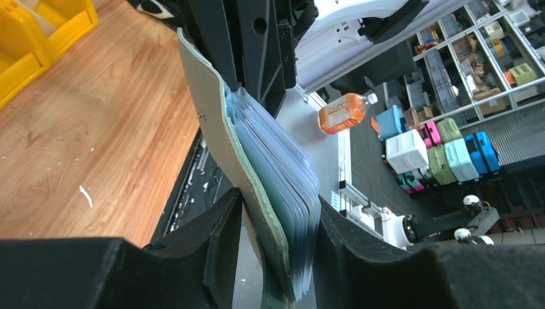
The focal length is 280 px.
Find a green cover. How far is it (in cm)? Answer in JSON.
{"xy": [209, 103], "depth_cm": 13.4}
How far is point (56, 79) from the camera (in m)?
0.408
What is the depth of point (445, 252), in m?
0.033
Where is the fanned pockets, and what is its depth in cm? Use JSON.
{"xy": [276, 167], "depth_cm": 11.4}
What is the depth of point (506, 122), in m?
4.148
